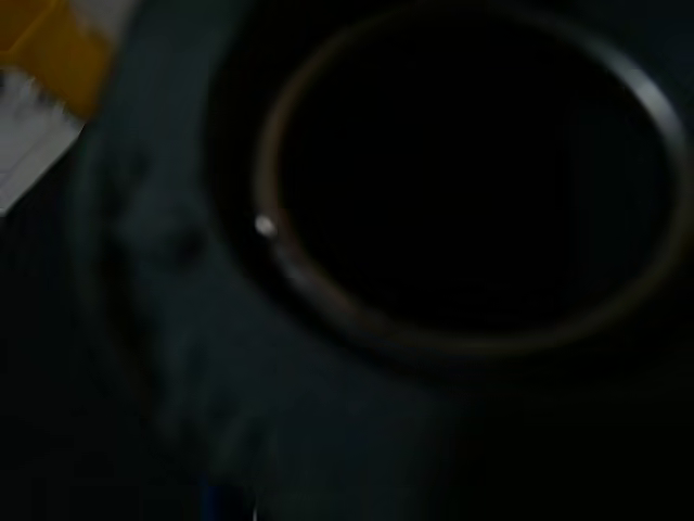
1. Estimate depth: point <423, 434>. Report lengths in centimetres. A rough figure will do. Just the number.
9
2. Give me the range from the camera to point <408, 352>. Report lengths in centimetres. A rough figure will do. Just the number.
13
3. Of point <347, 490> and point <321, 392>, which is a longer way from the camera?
point <321, 392>
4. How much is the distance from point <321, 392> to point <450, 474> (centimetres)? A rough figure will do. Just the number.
5
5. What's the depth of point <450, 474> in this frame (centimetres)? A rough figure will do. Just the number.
9
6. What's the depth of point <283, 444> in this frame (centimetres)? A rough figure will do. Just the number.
13
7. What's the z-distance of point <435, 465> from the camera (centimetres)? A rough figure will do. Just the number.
9
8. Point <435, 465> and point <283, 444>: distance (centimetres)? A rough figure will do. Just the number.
6
